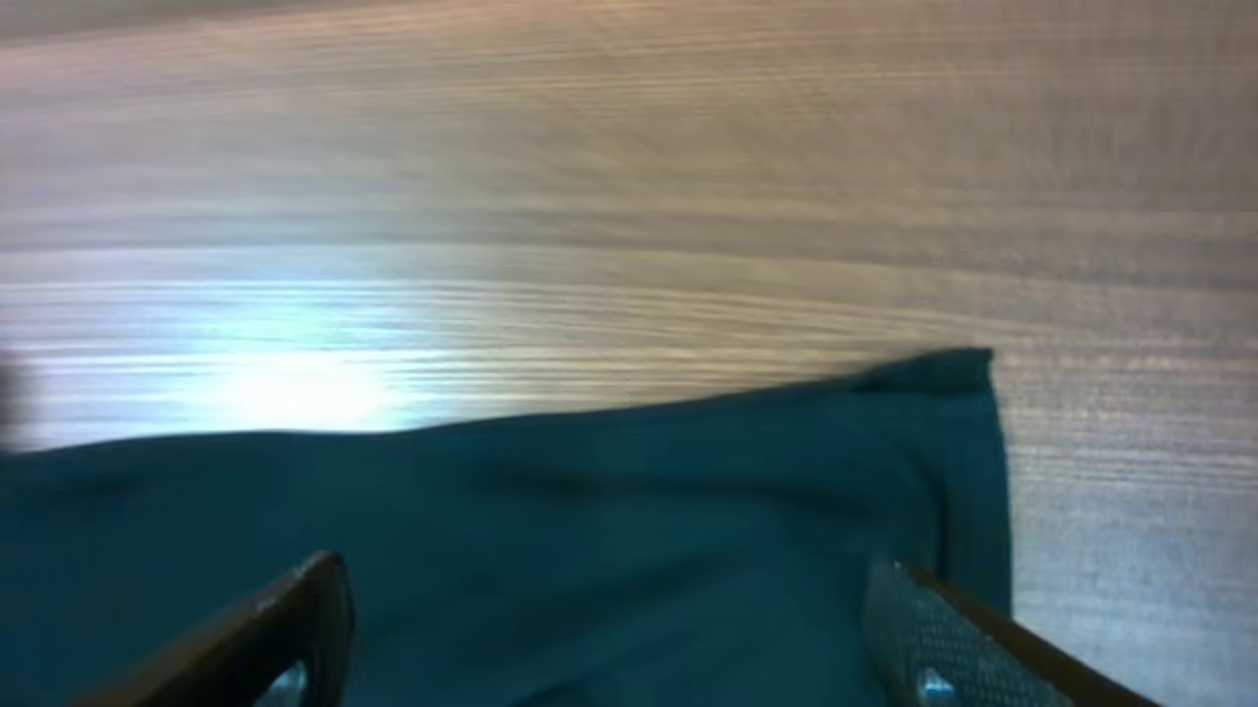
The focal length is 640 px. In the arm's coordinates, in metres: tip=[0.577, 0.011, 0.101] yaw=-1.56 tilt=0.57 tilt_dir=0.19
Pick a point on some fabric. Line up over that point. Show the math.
Fabric: pixel (610, 558)
Going straight down, the gripper lands at: (665, 507)
Gap right in the picture ~ -0.017 m
Gap up in the picture ~ -0.016 m
Picture right, in the arm's axes = (cos(yaw), sin(yaw)) = (cos(-1.56), sin(-1.56)) = (0.011, -1.000)
Picture up, in the arm's axes = (-sin(yaw), cos(yaw)) = (1.000, 0.011)
Move = gap right * picture right + gap up * picture up = -0.017 * (0.011, -1.000) + (-0.016) * (1.000, 0.011) = (-0.016, 0.017) m
Goal = tip + move = (0.577, 0.011) + (-0.016, 0.017) = (0.561, 0.028) m
Length of the move = sqrt((-0.016)**2 + 0.017**2) = 0.023 m
Lined up before the move (within 0.02 m)? 0.023 >= 0.02, so no
